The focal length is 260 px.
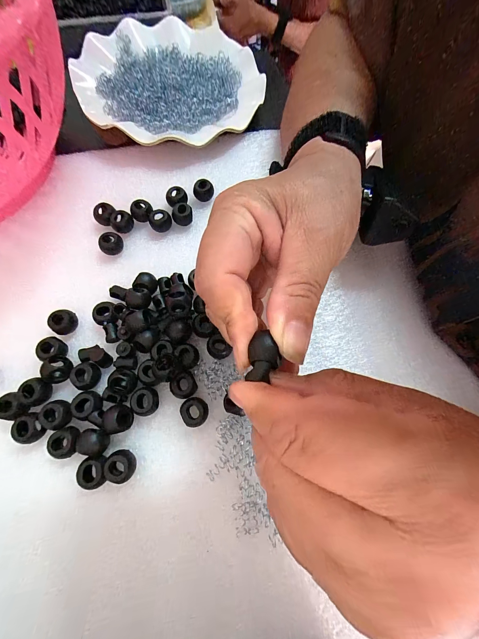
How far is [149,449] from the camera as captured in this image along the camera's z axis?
168 mm

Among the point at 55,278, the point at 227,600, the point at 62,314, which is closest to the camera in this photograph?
the point at 227,600

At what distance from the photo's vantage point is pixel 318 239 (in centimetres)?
11.3

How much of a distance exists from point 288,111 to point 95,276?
0.229 metres

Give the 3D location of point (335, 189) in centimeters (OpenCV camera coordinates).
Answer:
(4.5, -6.1, 12.2)

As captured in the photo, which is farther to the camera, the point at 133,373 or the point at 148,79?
the point at 148,79

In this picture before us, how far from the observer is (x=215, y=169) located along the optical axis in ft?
0.802

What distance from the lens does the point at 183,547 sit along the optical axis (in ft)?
0.499

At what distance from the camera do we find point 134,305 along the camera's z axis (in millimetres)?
179

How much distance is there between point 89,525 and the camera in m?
0.154

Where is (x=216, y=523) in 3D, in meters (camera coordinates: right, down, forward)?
(-0.014, 0.122, 0.155)

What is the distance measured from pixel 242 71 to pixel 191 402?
0.345 metres

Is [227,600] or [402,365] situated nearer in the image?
[227,600]

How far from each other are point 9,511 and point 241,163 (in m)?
0.315

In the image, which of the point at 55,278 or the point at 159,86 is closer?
the point at 55,278

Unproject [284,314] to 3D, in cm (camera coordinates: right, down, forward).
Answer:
(1.9, -0.2, 10.7)

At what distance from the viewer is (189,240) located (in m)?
0.219

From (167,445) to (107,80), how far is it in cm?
34.2

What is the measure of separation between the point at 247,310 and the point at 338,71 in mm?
226

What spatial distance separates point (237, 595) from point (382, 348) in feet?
0.588

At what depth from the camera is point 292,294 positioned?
4.30 inches

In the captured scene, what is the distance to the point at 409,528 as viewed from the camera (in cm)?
5.9

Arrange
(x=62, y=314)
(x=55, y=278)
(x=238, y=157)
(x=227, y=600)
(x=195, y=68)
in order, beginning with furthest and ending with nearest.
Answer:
1. (x=195, y=68)
2. (x=238, y=157)
3. (x=55, y=278)
4. (x=62, y=314)
5. (x=227, y=600)
